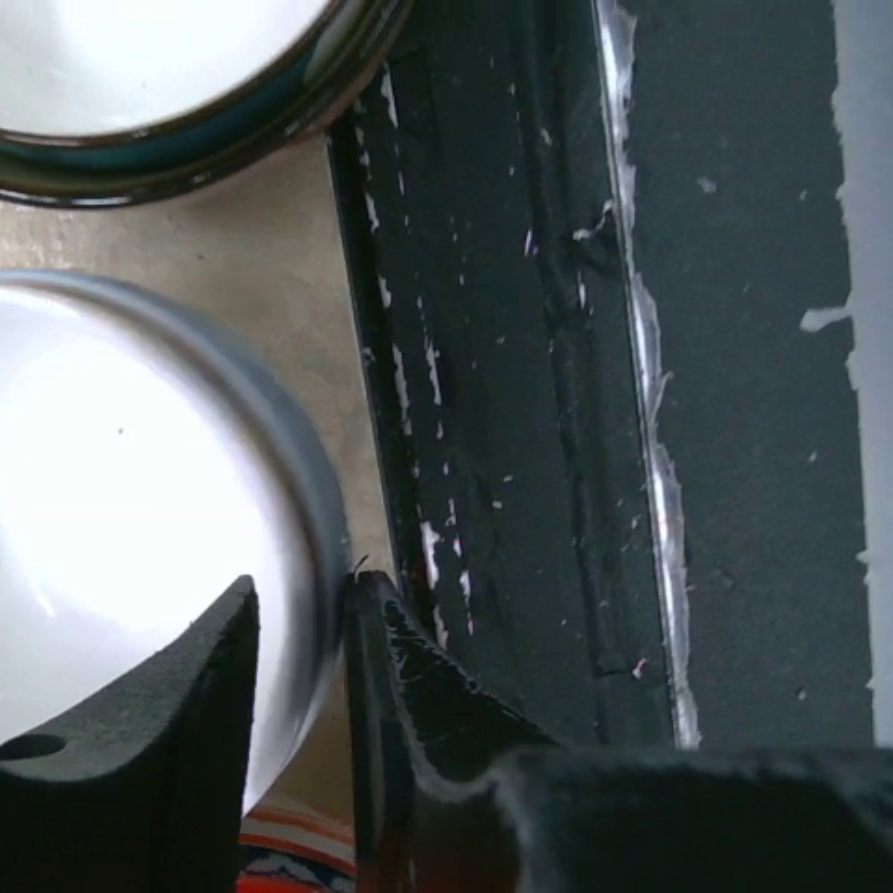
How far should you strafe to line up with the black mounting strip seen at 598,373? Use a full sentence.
The side-to-side move that centers the gripper on the black mounting strip seen at 598,373 is 2.7 in to the right.
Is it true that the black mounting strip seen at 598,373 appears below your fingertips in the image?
No.
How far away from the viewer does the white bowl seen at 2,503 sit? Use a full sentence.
Relative to the camera, the white bowl seen at 2,503 sits at a depth of 6.8 in.
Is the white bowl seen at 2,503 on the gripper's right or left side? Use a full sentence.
In the photo, the white bowl seen at 2,503 is found to the left of the gripper.
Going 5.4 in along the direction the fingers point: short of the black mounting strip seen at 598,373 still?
No.
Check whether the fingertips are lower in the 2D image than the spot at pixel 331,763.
No.
